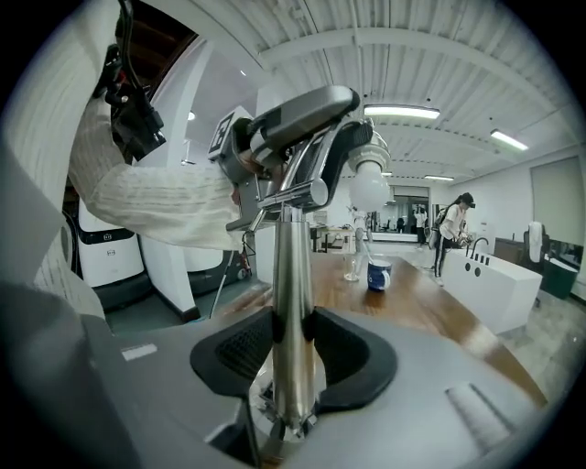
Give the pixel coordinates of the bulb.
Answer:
(369, 188)

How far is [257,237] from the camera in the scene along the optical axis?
57.17 inches

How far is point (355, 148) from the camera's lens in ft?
0.39

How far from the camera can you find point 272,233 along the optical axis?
1399mm

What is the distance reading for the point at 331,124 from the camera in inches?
3.45

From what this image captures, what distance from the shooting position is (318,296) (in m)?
0.41

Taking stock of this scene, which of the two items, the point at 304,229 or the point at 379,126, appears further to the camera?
the point at 379,126

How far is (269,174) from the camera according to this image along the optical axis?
0.517ft

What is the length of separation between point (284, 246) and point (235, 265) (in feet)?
5.07

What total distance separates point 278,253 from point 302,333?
0.209ft

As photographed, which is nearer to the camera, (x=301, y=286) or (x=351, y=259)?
(x=301, y=286)

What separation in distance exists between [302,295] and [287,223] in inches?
2.09

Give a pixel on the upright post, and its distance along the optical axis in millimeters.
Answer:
(293,302), 93 millimeters

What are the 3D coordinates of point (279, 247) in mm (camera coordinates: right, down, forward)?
(-9, 8, 98)

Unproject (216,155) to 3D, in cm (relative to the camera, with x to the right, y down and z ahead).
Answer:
(-10.3, -11.0, 15.7)

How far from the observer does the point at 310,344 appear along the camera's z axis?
94 mm

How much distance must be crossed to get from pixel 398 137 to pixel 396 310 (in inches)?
148.94

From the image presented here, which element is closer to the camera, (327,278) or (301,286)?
(301,286)

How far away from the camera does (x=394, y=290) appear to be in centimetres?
39.2
